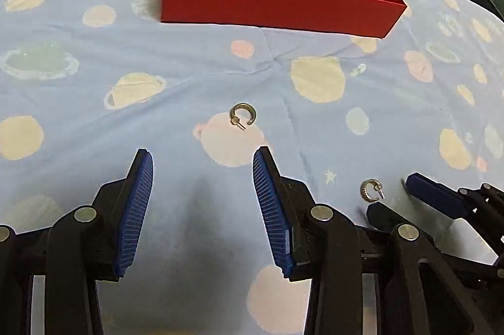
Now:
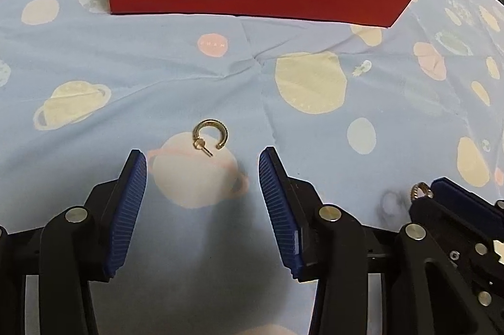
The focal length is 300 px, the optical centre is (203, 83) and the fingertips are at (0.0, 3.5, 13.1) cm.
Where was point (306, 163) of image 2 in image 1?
[314, 139]
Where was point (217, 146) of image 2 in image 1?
[248, 123]
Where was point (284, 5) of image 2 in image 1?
[297, 20]
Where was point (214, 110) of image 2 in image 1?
[245, 98]
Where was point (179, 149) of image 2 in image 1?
[220, 125]
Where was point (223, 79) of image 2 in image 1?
[251, 74]
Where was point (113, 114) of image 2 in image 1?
[167, 98]
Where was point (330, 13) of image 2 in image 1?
[333, 26]
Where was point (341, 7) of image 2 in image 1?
[342, 22]
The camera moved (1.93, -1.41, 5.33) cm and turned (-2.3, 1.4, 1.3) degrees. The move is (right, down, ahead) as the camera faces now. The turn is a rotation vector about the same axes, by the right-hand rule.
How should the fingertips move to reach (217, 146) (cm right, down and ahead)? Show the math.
Same point in image 1: (248, 123)
Lens distortion: small
Without the rotation = (248, 123) rotated by (2.3, -1.4, -1.3) degrees = (241, 110)
Disparity in y = 110 - 146 = -36 px
Pixels from centre = 110 - 83 = 27 px
Depth = (focal length * move down - pixels from centre * move ahead) / disparity = (300 * (-1.41) - 27 * 5.33) / (-36) = (-423 - 143.91) / (-36) = -566.91 / (-36) = 15.7 cm
Right of the camera = (x - centre x) * depth / focal length = (217 - 203) * 15.7 / 300 = 0.7 cm
Down from the camera = (y - centre y) * depth / focal length = (146 - 83) * 15.7 / 300 = 3.3 cm
Offset = (right, down, depth) - fingertips = (0.7, 3.3, 15.7) - (0.0, 3.5, 13.1) = (0.7, -0.2, 2.6) cm
Between the fingers? no
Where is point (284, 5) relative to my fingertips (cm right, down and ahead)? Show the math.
Same point in image 1: (297, 20)
Lens distortion: small
Without the rotation = (297, 20) rotated by (2.3, -1.4, -1.3) degrees = (288, 6)
Disparity in x = 288 - 284 = 4 px, too small to triangulate
Estimated depth: about 20.4 cm
Right of the camera: about 5.8 cm
Down from the camera: about -5.6 cm
Offset = (right, down, depth) - fingertips = (5.8, -5.6, 20.4) - (0.0, 3.5, 13.1) = (5.8, -9.1, 7.3) cm
Between the fingers? no
